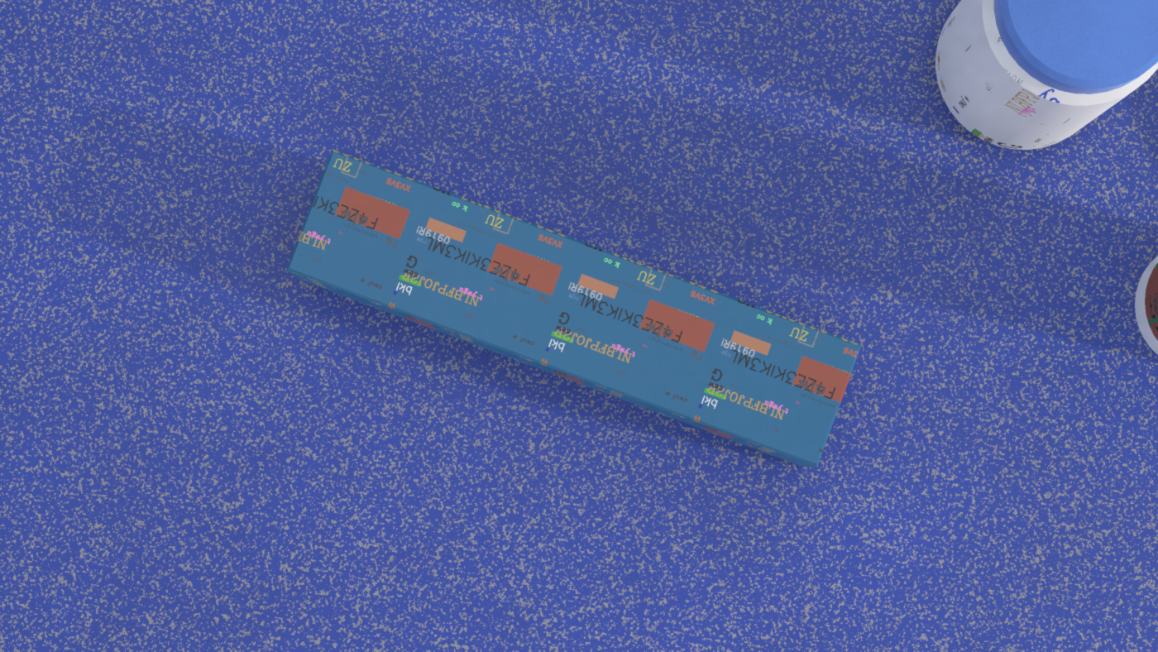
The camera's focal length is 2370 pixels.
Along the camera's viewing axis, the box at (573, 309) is 31.9 inches out.
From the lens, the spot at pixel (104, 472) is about 33.2 inches away.
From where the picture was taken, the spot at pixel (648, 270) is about 31.9 inches away.
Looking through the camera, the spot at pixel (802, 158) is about 33.6 inches away.
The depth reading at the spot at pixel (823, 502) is 33.2 inches.
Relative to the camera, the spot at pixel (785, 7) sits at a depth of 33.7 inches.
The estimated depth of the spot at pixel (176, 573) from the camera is 33.1 inches.
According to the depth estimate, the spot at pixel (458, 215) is 31.9 inches from the camera.
